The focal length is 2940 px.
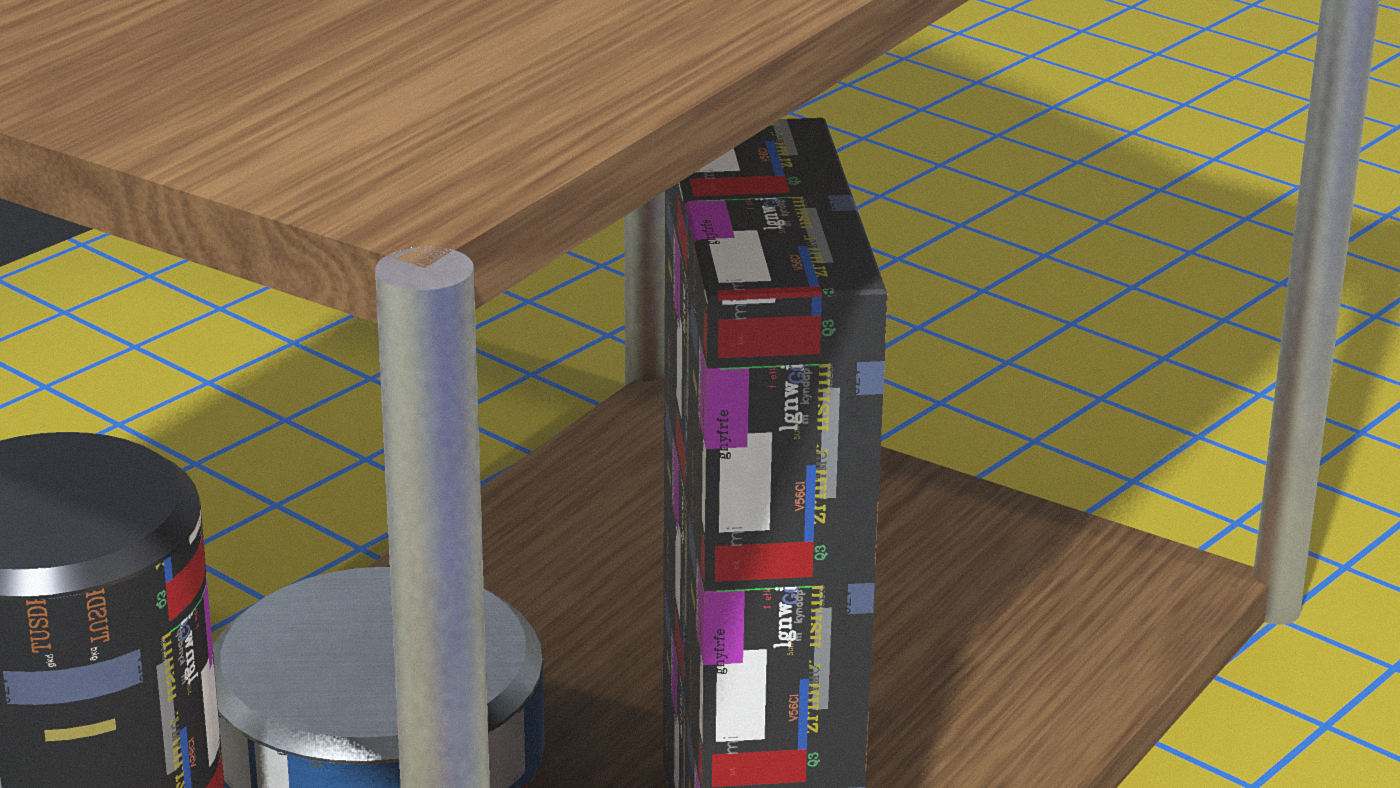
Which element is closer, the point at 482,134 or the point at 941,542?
the point at 482,134

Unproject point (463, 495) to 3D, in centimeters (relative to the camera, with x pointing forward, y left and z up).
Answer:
(45.1, 3.6, -1.6)

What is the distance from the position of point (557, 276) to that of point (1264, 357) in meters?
0.25

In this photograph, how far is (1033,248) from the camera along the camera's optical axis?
1.05 meters

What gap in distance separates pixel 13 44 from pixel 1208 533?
473mm

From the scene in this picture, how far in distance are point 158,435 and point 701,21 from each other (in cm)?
44.8

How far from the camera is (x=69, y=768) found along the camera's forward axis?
0.63 metres

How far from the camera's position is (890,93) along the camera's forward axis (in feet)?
3.86

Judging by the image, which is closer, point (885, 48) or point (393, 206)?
point (393, 206)

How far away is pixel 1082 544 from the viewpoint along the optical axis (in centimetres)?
85.5

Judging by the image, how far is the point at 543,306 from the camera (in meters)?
1.01

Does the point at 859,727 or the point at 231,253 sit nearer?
the point at 231,253

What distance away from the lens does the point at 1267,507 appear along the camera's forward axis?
2.713ft

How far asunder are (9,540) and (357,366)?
35.4 cm

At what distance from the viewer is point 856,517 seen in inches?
24.55

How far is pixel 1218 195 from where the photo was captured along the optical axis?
1095 millimetres

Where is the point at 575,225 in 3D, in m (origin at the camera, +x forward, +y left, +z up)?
(0.470, 0.020, 0.027)
